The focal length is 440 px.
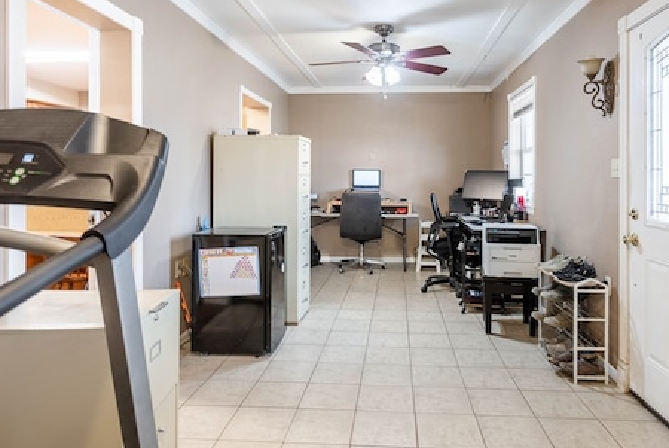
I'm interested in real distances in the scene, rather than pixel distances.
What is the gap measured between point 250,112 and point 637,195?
4.52m

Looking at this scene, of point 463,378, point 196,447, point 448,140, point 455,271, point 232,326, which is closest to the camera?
point 196,447

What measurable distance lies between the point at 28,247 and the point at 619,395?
9.46 ft

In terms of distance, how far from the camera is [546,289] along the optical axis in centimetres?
305

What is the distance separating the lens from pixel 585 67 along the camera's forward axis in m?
2.71

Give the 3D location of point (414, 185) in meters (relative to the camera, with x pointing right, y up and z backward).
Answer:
(1.22, 0.59, -6.58)

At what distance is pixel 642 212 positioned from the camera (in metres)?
2.30

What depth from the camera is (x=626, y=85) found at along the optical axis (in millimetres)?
2419

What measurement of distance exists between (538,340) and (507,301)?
2.25 ft

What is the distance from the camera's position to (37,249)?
954 mm

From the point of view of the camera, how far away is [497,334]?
3547 millimetres

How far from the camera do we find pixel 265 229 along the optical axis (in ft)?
11.7

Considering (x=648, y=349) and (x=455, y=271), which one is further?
(x=455, y=271)

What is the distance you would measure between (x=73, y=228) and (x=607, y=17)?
4.38 m

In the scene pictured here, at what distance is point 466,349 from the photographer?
10.6ft

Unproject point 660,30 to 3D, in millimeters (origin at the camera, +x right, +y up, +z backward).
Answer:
(1667, 988, -2090)

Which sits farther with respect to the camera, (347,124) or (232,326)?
(347,124)

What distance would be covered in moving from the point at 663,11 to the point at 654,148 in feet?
2.25

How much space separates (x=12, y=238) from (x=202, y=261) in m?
2.29

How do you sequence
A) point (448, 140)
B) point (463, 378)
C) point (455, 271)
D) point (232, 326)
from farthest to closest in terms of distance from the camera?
point (448, 140) > point (455, 271) > point (232, 326) > point (463, 378)

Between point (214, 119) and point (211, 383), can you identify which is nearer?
point (211, 383)

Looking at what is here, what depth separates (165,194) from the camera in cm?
322

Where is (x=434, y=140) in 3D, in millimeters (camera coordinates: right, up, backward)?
(1519, 1252, -6496)
